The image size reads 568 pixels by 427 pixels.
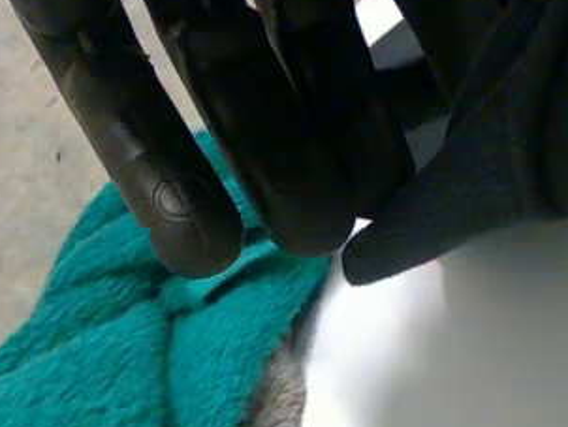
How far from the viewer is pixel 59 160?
0.514m

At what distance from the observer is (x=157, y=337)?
8.75 inches

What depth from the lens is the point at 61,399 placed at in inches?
7.31

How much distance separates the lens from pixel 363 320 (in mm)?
214

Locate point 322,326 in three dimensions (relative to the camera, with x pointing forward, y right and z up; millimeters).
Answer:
(233, 12, -36)

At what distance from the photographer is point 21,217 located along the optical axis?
510 millimetres

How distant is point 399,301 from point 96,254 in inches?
4.04

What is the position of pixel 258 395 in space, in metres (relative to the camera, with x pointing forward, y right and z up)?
(0.210, -0.007, -0.052)

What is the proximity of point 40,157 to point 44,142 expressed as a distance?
0.033ft

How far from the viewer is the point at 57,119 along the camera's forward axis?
0.513m

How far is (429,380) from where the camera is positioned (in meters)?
0.170

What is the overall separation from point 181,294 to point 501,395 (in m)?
0.124

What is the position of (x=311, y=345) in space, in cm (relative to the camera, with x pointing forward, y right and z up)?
(23.0, 0.9, -4.1)

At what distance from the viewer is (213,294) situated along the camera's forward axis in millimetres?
240

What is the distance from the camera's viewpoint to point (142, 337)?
21.9 cm
